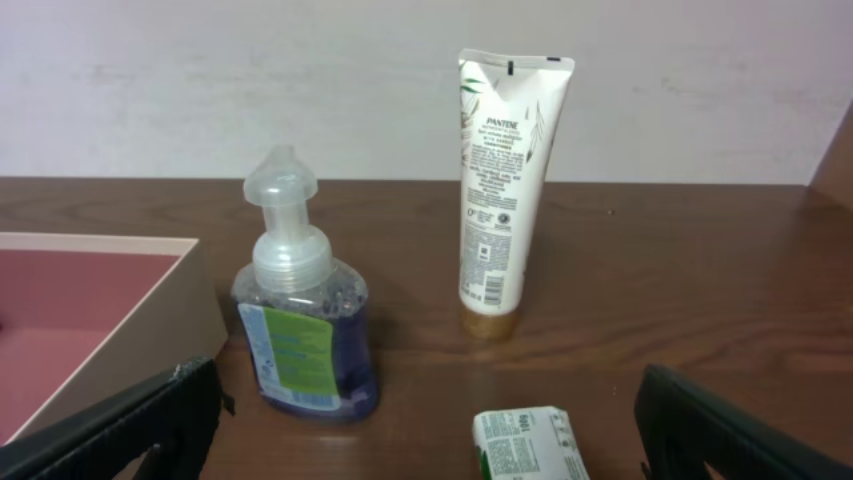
In the camera frame (x right, y down, z forward), what are the coordinates of the bottle if the origin is placed at the point where the gripper's fingertips meet? Use m.
(-0.065, -0.006, 0.131)
Locate the tube relative to the gripper fingertips. Express the answer as x, y, z in m on the camera axes x right, y down, z forward.
(0.055, -0.126, 0.165)
